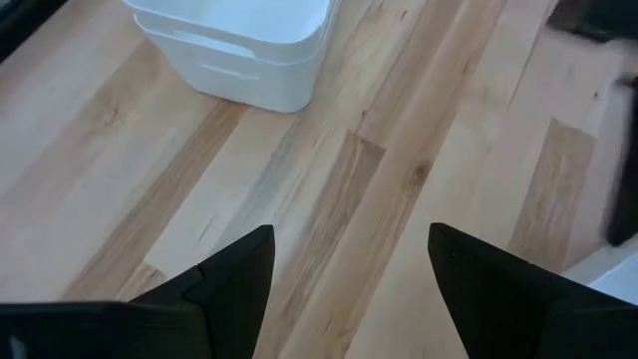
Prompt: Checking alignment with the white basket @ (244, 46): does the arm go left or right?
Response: Left.

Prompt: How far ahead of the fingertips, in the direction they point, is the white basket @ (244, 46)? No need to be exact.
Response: 0.14m.

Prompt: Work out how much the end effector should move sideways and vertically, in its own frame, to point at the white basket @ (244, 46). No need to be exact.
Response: 0.06m left, then 0.07m up.

